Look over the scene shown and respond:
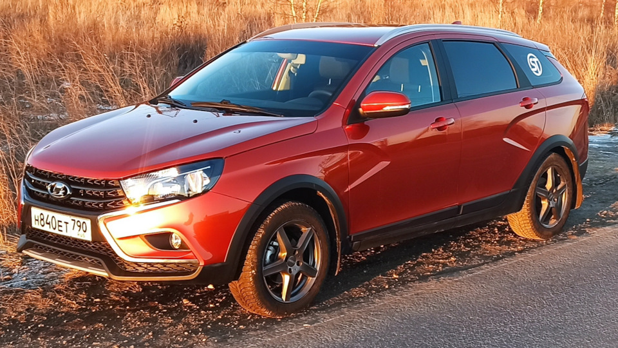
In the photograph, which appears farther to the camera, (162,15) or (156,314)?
(162,15)

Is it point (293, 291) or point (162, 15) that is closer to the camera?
point (293, 291)

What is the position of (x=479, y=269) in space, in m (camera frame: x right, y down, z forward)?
(1.22, 0.69, 5.23)

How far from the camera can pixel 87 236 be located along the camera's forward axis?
3906 mm

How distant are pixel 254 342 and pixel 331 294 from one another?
0.91 metres

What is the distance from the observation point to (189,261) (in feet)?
12.7

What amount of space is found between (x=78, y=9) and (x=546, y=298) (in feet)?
37.4

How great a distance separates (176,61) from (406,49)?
700cm

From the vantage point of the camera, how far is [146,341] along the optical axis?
3912 mm

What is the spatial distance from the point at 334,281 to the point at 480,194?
1.36 metres

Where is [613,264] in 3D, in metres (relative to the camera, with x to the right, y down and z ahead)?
(2.24, 0.66, 5.36)

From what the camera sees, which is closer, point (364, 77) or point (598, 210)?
point (364, 77)

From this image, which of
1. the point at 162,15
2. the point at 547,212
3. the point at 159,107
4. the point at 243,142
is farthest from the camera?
the point at 162,15

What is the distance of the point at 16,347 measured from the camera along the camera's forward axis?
3850 millimetres

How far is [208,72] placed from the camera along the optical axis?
18.3 feet

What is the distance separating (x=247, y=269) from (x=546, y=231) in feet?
10.0

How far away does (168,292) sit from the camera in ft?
15.2

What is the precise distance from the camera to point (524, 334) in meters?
4.07

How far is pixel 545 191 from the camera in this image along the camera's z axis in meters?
6.08

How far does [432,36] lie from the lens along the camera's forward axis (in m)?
5.32

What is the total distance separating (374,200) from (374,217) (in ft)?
0.39

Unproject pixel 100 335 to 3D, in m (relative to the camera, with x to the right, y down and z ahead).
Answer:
(-1.14, 0.88, 3.99)

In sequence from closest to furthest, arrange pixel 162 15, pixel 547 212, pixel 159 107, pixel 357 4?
pixel 159 107
pixel 547 212
pixel 162 15
pixel 357 4
